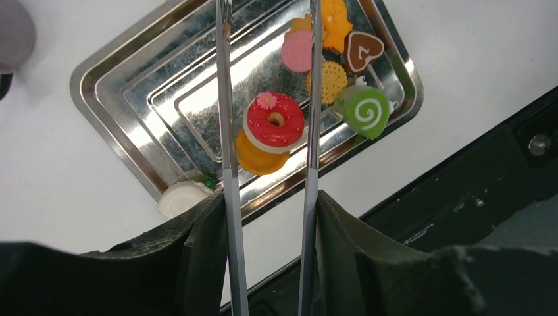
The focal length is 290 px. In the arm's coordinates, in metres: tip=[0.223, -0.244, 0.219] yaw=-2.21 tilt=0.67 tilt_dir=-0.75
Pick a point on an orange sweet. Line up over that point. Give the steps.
Orange sweet: pixel (262, 162)
Spot straight below the gripper: (267, 144)
Error right in the image ≈ -0.007 m
Error up in the image ≈ -0.023 m
Image right, in the arm's axes = (cos(yaw), sin(yaw)) = (cos(-2.21), sin(-2.21)) = (-0.597, -0.803)
Image up, in the arm's axes = (-sin(yaw), cos(yaw)) = (0.803, -0.597)
Move = error right * image right + error up * image up = -0.007 * (-0.597, -0.803) + (-0.023) * (0.803, -0.597) = (-0.014, 0.019) m
Goal = tip + move = (0.223, -0.244) + (-0.014, 0.019) = (0.209, -0.225) m
Distance to move = sqrt((-0.014)^2 + 0.019^2) = 0.024 m
Lined up before moving (within 0.02 m)? 0.024 >= 0.02, so no
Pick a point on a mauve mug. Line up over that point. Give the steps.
Mauve mug: pixel (16, 22)
Spot straight below the gripper: (267, 144)
Error right in the image ≈ -0.249 m
Error up in the image ≈ 0.122 m
Image right, in the arm's axes = (cos(yaw), sin(yaw)) = (cos(-2.21), sin(-2.21)) = (-0.597, -0.803)
Image up, in the arm's axes = (-sin(yaw), cos(yaw)) = (0.803, -0.597)
Move = error right * image right + error up * image up = -0.249 * (-0.597, -0.803) + 0.122 * (0.803, -0.597) = (0.247, 0.127) m
Goal = tip + move = (0.223, -0.244) + (0.247, 0.127) = (0.470, -0.117) m
Distance to move = sqrt(0.247^2 + 0.127^2) = 0.278 m
Lined up before moving (within 0.02 m)? 0.278 >= 0.02, so no
